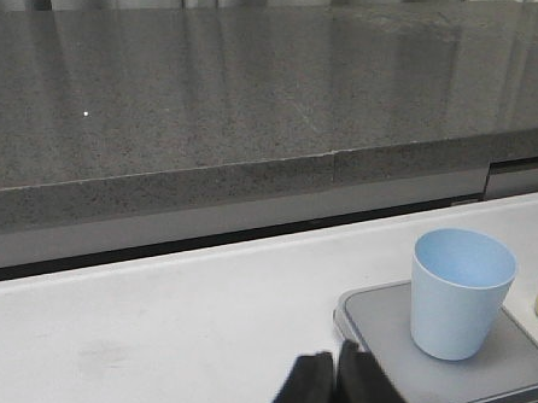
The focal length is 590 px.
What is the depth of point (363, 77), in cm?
80.6
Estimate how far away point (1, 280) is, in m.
0.57
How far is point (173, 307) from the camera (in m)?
0.55
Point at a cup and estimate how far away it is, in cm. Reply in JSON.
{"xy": [462, 273], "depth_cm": 46.1}
